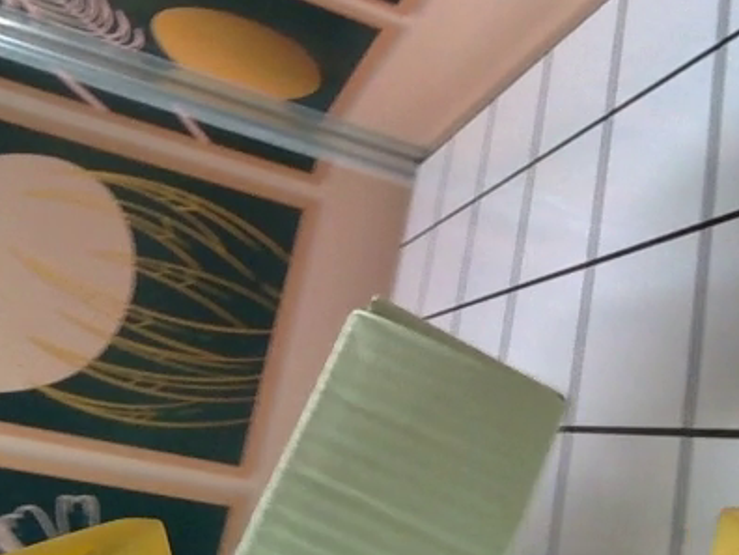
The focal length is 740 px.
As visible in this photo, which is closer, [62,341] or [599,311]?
[599,311]

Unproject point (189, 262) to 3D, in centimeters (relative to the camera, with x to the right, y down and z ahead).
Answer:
(-20.3, -1.7, 85.0)

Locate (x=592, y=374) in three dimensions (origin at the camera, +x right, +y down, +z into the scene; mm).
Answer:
(126, 55, 408)

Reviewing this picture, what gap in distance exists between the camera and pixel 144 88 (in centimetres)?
85.8

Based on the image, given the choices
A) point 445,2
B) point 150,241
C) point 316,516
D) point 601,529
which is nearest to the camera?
point 316,516

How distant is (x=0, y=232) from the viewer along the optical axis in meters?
0.804

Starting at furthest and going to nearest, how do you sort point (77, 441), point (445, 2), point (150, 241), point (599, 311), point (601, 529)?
point (150, 241)
point (77, 441)
point (445, 2)
point (599, 311)
point (601, 529)

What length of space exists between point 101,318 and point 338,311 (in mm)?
261

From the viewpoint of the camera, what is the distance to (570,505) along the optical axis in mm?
395

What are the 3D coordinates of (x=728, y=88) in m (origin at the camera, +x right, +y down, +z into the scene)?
(0.179, -0.094, 0.355)

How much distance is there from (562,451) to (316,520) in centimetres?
32.4

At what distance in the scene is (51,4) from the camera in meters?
0.779

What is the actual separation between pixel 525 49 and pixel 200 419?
51.3 centimetres

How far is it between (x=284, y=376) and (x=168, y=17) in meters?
0.400

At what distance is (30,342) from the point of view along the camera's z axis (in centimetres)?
79.3

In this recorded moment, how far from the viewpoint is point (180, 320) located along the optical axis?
2.744ft

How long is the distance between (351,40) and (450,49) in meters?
0.098

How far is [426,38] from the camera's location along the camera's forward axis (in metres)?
0.676

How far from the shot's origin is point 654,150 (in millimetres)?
404

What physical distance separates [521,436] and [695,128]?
306 mm

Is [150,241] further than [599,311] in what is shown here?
Yes

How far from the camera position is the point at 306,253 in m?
0.887

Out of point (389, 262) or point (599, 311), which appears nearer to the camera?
point (599, 311)
